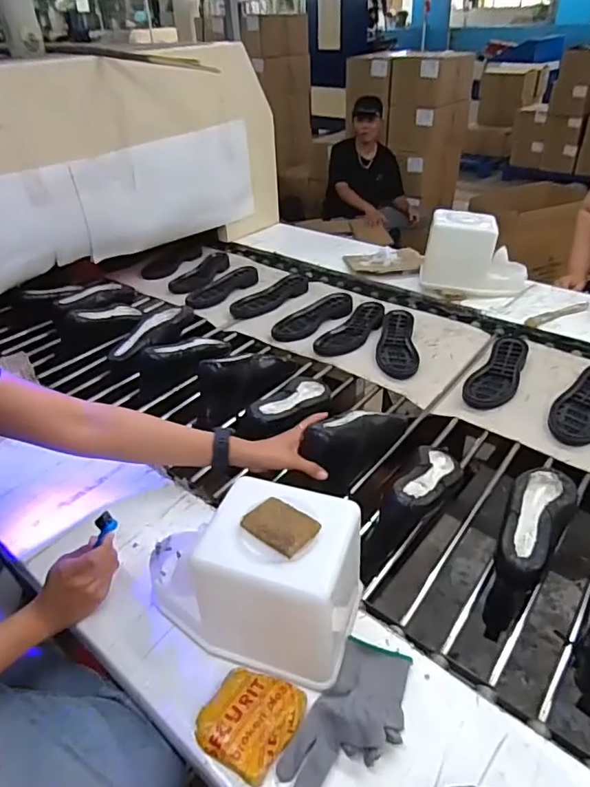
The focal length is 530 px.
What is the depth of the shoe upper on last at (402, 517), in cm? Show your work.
Edge pixels: (456, 460), (360, 577)
Actual size ≈ 21.9 cm
Size in the image = √((456 − 360)² + (577 − 460)²) = 151 px
Distance from the camera = focal length × actual size ÷ size in the image = 530 × 21.9 ÷ 151 = 76.9 cm
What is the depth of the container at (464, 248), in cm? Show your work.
Edge pixels: (458, 210), (458, 287)
Actual size ≈ 19.0 cm
Size in the image = 287 − 210 = 77 px
Distance from the camera = focal length × actual size ÷ size in the image = 530 × 19.0 ÷ 77 = 130.8 cm
